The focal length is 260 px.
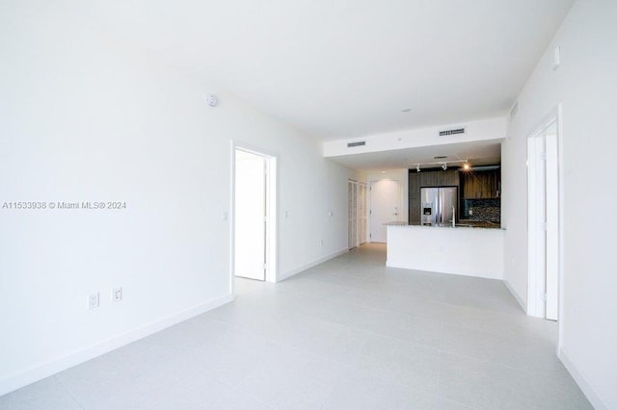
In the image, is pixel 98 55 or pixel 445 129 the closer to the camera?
pixel 98 55

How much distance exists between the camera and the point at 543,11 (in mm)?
1937

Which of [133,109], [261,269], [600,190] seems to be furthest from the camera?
[261,269]

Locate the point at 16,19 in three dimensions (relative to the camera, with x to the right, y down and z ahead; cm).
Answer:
(-200, -127, 178)

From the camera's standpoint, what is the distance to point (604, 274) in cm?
151

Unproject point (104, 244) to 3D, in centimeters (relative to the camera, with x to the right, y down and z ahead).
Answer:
(-177, 35, 225)

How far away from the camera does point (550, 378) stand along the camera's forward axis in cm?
189

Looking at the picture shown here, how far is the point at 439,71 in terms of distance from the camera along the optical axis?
283cm

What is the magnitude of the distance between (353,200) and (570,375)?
606cm

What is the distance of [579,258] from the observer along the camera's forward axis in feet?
5.89

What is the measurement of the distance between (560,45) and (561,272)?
182 centimetres

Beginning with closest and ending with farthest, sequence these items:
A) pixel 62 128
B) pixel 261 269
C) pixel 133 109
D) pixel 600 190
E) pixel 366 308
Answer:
pixel 600 190 → pixel 62 128 → pixel 133 109 → pixel 366 308 → pixel 261 269

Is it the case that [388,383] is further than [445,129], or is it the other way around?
[445,129]

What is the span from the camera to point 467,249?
16.1 feet

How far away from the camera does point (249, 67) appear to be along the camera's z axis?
9.16 ft

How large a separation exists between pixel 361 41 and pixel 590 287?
248 cm

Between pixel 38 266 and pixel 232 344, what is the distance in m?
1.60

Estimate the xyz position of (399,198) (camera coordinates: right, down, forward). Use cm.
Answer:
(303, -21, 864)

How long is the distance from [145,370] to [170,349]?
0.29 metres

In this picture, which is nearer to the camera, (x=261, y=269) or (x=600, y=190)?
(x=600, y=190)

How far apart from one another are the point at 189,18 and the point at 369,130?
361 centimetres

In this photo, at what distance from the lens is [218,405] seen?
1639 mm

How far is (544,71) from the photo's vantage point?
247 cm
